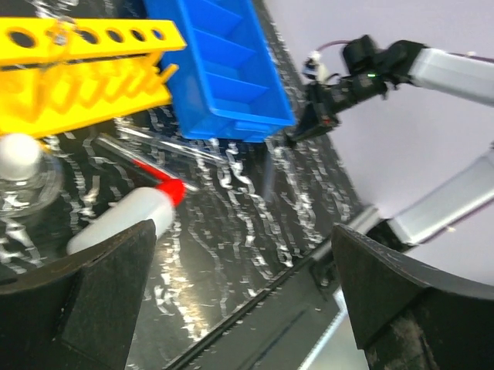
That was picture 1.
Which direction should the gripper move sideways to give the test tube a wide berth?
right
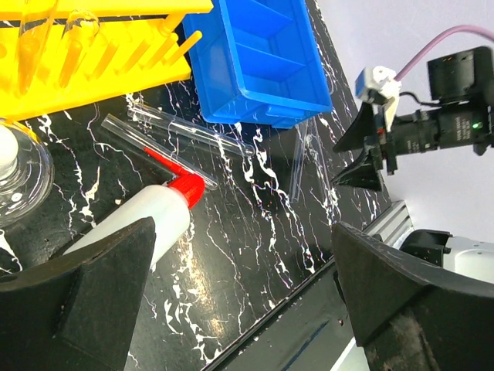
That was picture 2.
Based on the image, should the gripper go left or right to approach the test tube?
left
